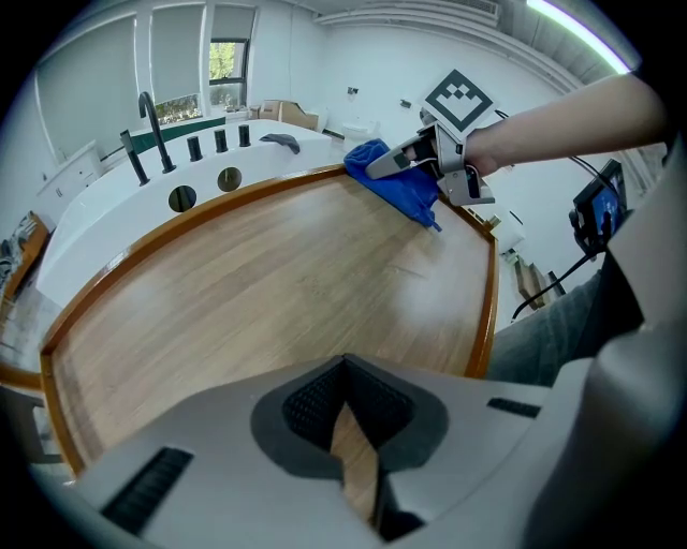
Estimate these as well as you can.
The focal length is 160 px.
Prompt: Which one is farther, camera-wise: the point at (421, 332) or the point at (290, 191)?
A. the point at (421, 332) B. the point at (290, 191)
Response: B. the point at (290, 191)

Prompt: Which one is farther, camera-wise: the point at (405, 339) or the point at (411, 192)?
A. the point at (405, 339) B. the point at (411, 192)
Response: B. the point at (411, 192)

Prompt: Which one is farther, camera-wise: the point at (347, 267) or the point at (476, 301)?
A. the point at (347, 267) B. the point at (476, 301)
Response: B. the point at (476, 301)

